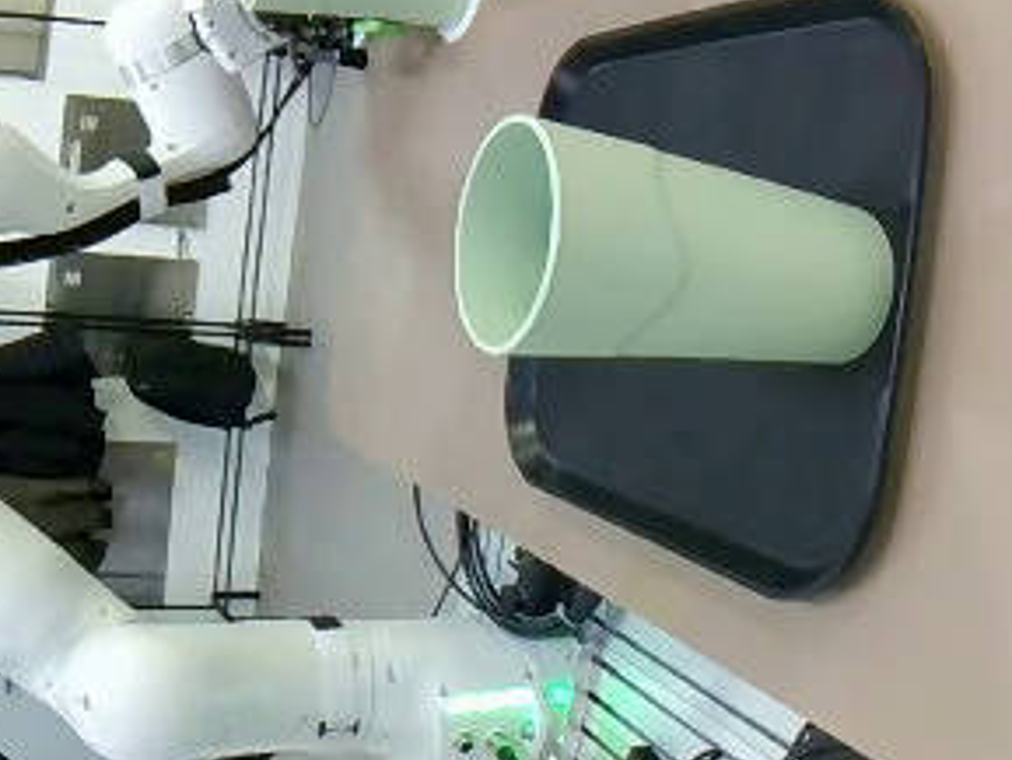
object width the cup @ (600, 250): 2.8 inches
